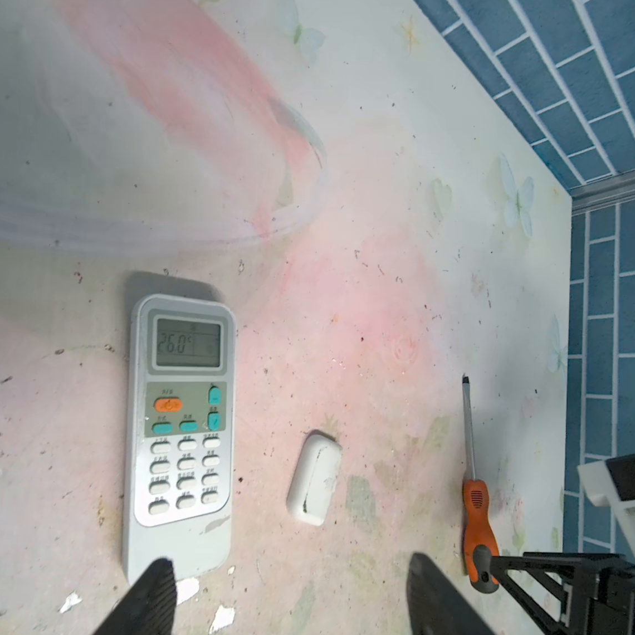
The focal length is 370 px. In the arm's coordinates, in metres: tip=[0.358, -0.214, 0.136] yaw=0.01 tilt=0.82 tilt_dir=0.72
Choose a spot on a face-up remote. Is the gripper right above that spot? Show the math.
Face-up remote: at (181, 430)
Spot straight below the gripper: (137, 478)
Gap right in the picture ≈ 0.021 m
Gap up in the picture ≈ 0.019 m
Picture right, in the arm's axes = (cos(yaw), sin(yaw)) = (cos(0.01), sin(0.01)) = (1.000, 0.010)
Picture up, in the arm's axes = (-sin(yaw), cos(yaw)) = (-0.010, 1.000)
Move = gap right × picture right + gap up × picture up = 0.021 × (1.000, 0.010) + 0.019 × (-0.010, 1.000) = (0.021, 0.019) m
Goal = tip + move = (0.358, -0.214) + (0.021, 0.019) = (0.379, -0.195) m
Length of the move = √(0.021² + 0.019²) = 0.028 m
Lined up (within 0.02 m)? 0.028 ≥ 0.02, so no
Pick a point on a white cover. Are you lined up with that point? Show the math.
White cover: at (313, 479)
Spot straight below the gripper: (137, 478)
Gap right in the picture ≈ 0.118 m
Gap up in the picture ≈ -0.022 m
Picture right, in the arm's axes = (cos(yaw), sin(yaw)) = (cos(0.01), sin(0.01)) = (1.000, 0.010)
Picture up, in the arm's axes = (-sin(yaw), cos(yaw)) = (-0.010, 1.000)
Move = gap right × picture right + gap up × picture up = 0.118 × (1.000, 0.010) + (-0.022) × (-0.010, 1.000) = (0.118, -0.021) m
Goal = tip + move = (0.358, -0.214) + (0.118, -0.021) = (0.476, -0.235) m
Length of the move = √(0.118² + (-0.021)²) = 0.120 m
Lined up (within 0.02 m)? 0.120 ≥ 0.02, so no
